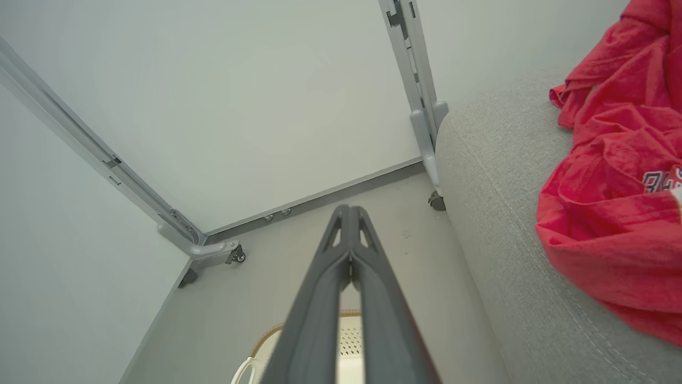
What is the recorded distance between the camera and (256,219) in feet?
3.70

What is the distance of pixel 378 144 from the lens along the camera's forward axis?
0.85 metres

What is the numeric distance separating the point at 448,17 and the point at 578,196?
24.20 inches

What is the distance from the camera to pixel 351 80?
2.403 ft

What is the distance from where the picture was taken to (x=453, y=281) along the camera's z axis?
23.35 inches

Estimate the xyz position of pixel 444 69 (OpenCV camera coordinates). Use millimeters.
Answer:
(285, -331, 706)

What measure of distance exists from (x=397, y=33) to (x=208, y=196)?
840 millimetres

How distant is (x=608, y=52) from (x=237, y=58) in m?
0.74

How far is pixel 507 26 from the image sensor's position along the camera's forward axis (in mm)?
639

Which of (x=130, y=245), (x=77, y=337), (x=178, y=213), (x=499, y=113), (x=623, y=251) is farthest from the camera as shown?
(x=178, y=213)

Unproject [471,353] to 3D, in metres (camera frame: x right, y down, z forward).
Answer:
(0.245, 0.303, 0.480)

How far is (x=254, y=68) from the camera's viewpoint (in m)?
0.71

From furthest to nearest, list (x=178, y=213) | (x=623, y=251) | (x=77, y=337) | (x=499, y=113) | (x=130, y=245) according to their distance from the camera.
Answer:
(x=178, y=213), (x=130, y=245), (x=77, y=337), (x=499, y=113), (x=623, y=251)

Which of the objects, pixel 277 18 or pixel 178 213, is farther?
pixel 178 213

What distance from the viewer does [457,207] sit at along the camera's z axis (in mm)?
421

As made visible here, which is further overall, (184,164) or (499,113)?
(184,164)

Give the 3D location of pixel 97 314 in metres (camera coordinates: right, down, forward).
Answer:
(-0.655, 0.333, 0.679)

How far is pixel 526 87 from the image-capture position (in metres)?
0.40

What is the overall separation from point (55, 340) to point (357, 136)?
938 millimetres

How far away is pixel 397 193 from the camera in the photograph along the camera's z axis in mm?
899

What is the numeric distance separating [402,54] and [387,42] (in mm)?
51

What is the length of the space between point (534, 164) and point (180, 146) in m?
0.95
